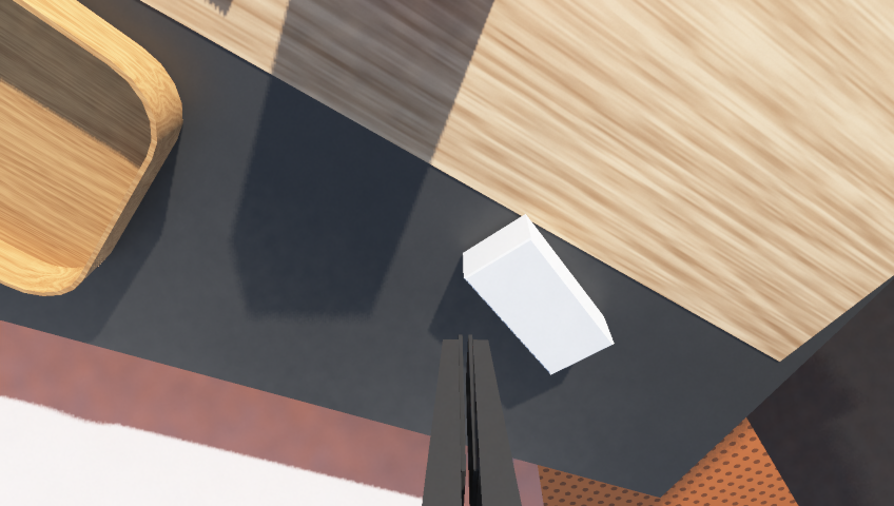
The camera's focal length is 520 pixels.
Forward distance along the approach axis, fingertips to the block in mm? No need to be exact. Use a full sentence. Measured along the approach axis, the fingertips are short of the block by 150 mm.
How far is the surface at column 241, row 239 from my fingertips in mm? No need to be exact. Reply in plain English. Distance from the fingertips to the surface at column 241, row 239: 231 mm.
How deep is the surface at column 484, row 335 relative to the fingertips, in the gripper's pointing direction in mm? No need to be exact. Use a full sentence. The fingertips would come level with the surface at column 484, row 335 after a forward move of 177 mm.
